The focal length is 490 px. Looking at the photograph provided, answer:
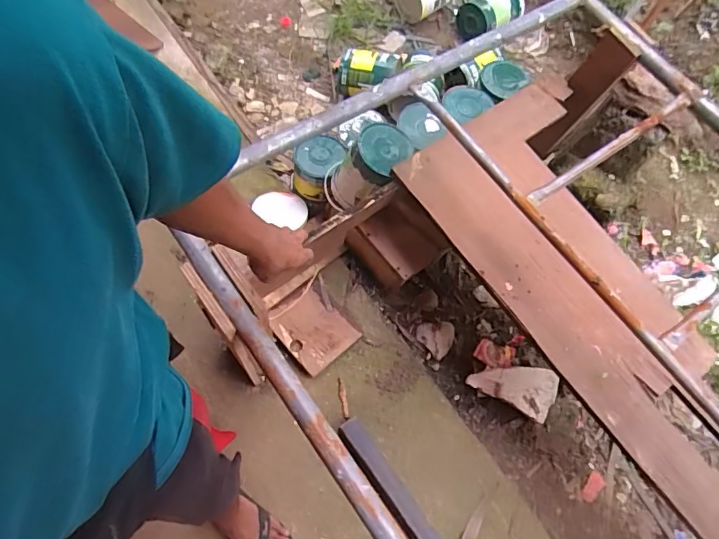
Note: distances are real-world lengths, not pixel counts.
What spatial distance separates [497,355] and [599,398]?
452 millimetres

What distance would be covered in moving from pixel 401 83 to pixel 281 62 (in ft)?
3.178

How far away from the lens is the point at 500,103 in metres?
1.413

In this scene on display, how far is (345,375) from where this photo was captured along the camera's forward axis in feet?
4.669

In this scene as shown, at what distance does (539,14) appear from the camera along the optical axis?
123.2cm

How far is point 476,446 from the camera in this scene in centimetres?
140.1

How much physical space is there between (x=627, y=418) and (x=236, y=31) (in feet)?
6.095

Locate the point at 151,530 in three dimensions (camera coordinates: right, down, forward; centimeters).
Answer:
(-51.4, 64.3, 120.7)

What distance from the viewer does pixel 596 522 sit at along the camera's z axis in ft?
4.691

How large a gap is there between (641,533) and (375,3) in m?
2.089

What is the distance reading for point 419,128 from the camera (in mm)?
1407

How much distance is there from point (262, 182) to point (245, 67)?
558 mm

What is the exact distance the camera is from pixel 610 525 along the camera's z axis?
4.683 feet

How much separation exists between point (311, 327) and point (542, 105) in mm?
916

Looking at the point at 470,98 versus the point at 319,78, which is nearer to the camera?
the point at 470,98

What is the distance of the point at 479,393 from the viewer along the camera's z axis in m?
1.501

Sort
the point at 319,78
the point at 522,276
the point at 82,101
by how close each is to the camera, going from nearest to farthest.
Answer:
1. the point at 82,101
2. the point at 522,276
3. the point at 319,78

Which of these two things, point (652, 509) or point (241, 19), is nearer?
point (652, 509)

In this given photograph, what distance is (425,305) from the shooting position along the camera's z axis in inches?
61.04

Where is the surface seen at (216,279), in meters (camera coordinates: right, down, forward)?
(-0.250, 0.017, 0.858)

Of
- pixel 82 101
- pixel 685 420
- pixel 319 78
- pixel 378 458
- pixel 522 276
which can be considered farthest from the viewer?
pixel 319 78

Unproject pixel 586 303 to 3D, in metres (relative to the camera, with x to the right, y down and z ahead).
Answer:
(0.556, 0.082, 1.198)
